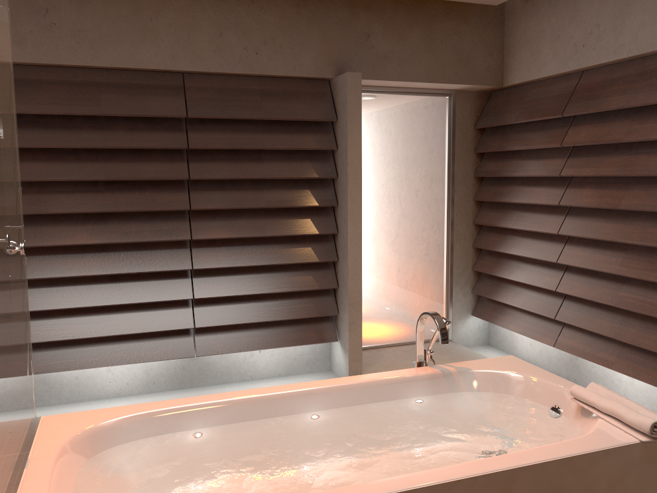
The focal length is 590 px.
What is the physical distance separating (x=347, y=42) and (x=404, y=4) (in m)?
0.52

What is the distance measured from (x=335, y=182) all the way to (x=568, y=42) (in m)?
1.75

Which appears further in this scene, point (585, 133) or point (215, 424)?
point (585, 133)

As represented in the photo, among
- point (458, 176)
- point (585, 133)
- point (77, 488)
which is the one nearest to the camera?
point (77, 488)

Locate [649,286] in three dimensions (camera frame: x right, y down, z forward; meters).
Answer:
(1.79, 0.22, 3.27)

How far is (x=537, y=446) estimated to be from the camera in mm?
2012

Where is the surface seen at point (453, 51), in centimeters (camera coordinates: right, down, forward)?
(91, -141, 425)

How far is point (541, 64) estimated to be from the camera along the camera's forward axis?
13.2 ft

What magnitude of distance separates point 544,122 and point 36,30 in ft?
10.7

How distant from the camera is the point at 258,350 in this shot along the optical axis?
4.10m

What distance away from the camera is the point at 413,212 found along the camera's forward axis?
4.60 metres

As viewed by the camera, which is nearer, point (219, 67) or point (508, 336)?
point (219, 67)

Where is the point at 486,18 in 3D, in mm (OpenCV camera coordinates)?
(1164, -1671, 4309)

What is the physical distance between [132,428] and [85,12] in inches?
98.9

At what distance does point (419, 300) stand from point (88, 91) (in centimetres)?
281

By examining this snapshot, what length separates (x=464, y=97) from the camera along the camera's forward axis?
4.61 metres

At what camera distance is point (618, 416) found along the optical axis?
1.97m

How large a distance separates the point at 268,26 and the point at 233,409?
101 inches

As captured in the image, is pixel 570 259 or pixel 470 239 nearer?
pixel 570 259

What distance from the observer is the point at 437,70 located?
4221mm

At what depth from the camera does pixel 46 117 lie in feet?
11.3

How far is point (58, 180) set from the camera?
134 inches

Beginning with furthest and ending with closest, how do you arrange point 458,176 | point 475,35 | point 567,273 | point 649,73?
point 458,176 → point 475,35 → point 567,273 → point 649,73
